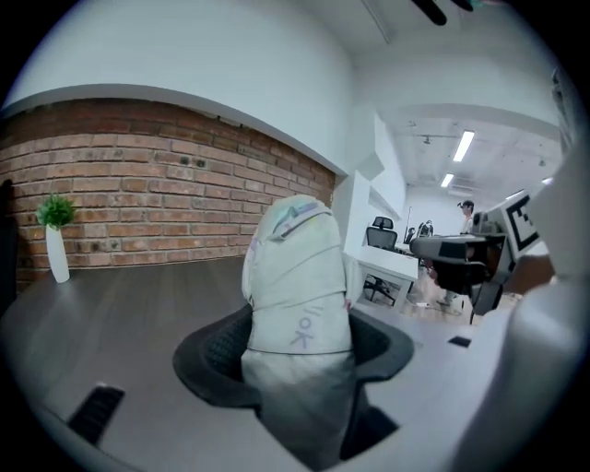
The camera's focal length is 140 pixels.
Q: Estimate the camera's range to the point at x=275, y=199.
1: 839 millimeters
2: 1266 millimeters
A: 1
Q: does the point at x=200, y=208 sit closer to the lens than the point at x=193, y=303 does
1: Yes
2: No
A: 2
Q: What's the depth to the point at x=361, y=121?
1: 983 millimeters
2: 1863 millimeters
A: 1
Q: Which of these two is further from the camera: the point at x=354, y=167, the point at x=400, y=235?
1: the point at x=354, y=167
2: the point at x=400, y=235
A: 2
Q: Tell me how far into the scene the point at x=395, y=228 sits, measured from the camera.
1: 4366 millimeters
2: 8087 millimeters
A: 1
